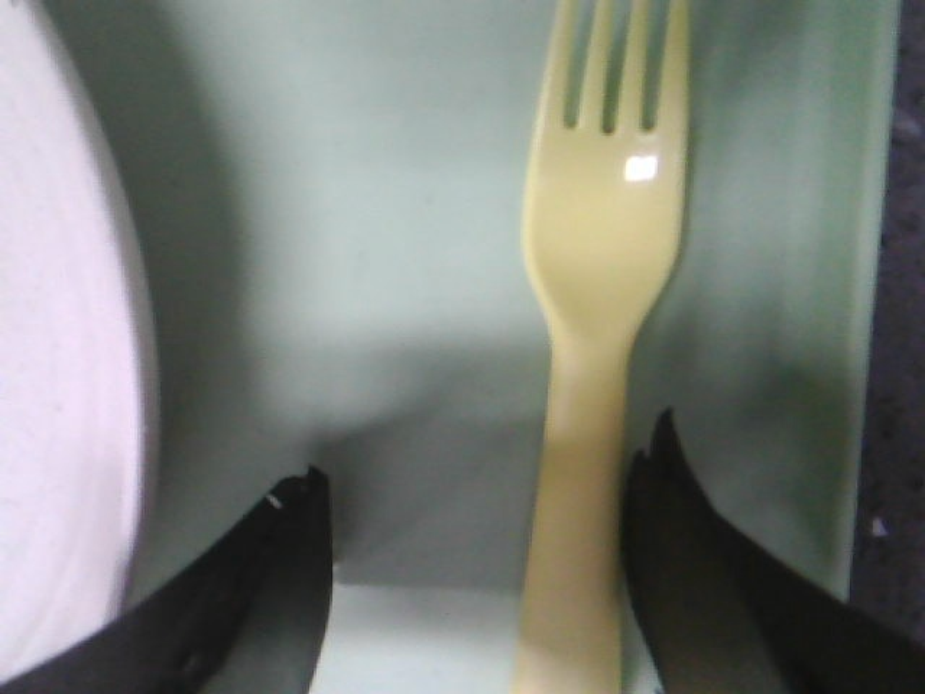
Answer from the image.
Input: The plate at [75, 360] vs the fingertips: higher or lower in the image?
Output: Higher.
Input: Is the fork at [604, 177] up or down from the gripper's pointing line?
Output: Up.
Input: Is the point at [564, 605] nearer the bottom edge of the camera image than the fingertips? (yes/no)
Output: Yes.
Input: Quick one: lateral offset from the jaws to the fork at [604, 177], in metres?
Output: Right 0.021 m.
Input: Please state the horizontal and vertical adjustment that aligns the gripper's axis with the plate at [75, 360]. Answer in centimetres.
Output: Left 7.1 cm / up 2.1 cm.
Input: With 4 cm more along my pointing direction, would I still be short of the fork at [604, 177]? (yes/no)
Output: No.
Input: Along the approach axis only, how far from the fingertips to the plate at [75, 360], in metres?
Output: 0.020 m.
